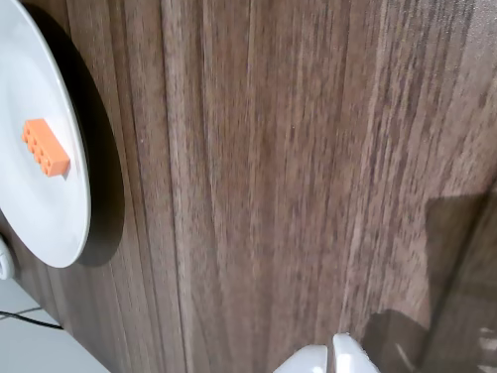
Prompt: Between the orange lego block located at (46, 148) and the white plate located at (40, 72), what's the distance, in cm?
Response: 4.6

